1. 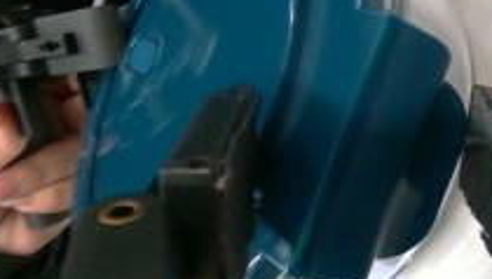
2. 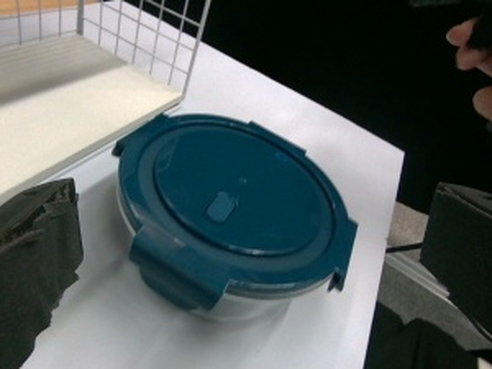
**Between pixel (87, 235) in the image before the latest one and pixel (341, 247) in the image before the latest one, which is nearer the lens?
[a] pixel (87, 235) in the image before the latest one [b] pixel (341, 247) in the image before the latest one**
[a] pixel (87, 235) in the image before the latest one

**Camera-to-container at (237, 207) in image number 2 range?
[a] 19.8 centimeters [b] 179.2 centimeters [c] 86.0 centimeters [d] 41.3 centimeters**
[a] 19.8 centimeters

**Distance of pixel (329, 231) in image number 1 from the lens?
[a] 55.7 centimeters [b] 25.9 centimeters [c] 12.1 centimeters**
[c] 12.1 centimeters

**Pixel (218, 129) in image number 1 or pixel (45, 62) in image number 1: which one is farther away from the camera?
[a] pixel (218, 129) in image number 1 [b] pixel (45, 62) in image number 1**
[b] pixel (45, 62) in image number 1

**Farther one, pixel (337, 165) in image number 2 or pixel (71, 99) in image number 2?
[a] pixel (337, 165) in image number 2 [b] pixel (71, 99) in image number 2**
[a] pixel (337, 165) in image number 2

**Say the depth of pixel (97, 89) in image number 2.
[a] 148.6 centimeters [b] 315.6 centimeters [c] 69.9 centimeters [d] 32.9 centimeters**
[d] 32.9 centimeters

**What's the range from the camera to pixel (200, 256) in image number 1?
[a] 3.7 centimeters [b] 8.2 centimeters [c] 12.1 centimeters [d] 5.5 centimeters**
[b] 8.2 centimeters

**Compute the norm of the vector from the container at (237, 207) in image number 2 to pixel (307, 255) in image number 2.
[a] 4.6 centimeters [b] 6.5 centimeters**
[a] 4.6 centimeters

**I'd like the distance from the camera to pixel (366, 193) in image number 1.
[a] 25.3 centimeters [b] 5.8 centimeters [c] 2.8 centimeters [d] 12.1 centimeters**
[d] 12.1 centimeters

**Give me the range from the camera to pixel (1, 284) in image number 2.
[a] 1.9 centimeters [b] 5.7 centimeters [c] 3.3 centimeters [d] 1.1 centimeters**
[b] 5.7 centimeters

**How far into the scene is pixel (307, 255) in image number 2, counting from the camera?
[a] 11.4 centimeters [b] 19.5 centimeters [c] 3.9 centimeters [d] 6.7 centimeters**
[b] 19.5 centimeters

